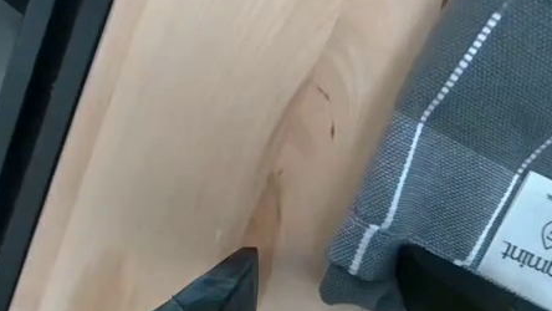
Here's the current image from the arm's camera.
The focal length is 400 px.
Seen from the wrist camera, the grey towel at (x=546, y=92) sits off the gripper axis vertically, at 5 cm up.
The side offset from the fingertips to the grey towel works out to 5 cm to the right.
